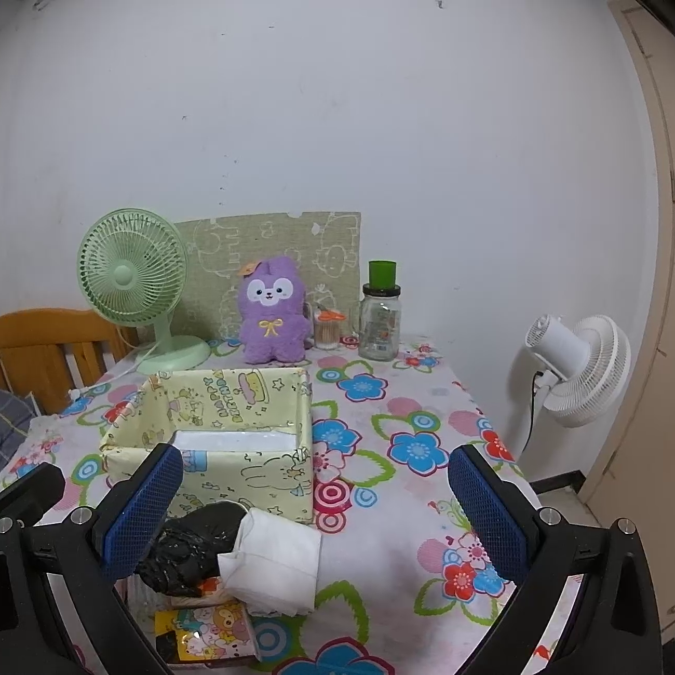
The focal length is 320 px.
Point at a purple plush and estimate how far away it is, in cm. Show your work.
Position in the image: (272, 294)
Edges: (239, 311), (303, 308)
Size in the image = √((303 - 239)² + (311 - 308)²) = 64 px
True size ≈ 12.6 cm
Depth = focal length · true size / size in the image = 320 · 12.6 / 64 = 63.0 cm
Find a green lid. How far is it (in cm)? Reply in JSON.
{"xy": [382, 270], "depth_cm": 54.9}
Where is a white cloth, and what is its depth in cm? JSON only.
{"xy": [269, 570], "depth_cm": 19.7}
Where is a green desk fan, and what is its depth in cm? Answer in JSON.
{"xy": [131, 256], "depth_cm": 44.7}
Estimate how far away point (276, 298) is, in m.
0.603
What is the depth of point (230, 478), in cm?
24.5
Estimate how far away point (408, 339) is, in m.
0.705
